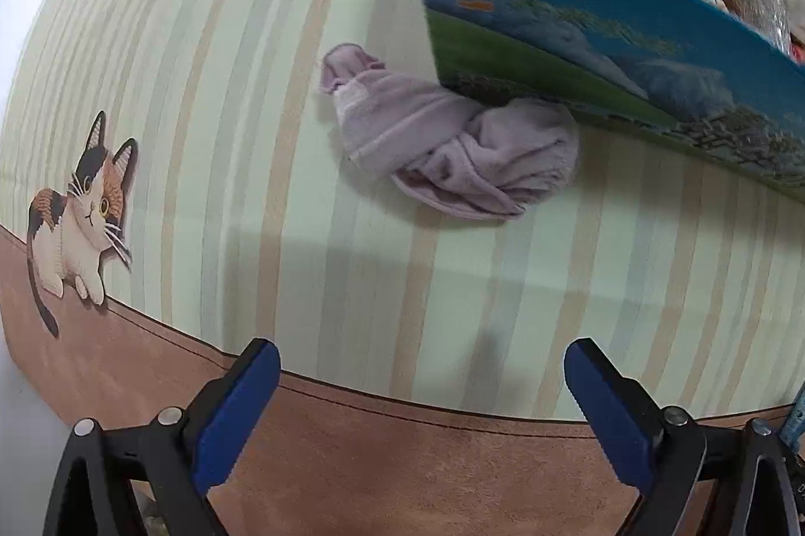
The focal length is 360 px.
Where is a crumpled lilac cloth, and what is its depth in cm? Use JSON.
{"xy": [453, 146], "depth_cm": 13.0}
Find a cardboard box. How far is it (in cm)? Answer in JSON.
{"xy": [649, 60], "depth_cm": 7.6}
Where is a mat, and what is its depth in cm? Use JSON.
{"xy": [187, 77], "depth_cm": 17.6}
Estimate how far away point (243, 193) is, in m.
0.175
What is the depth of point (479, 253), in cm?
16.6
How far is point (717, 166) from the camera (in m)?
0.149
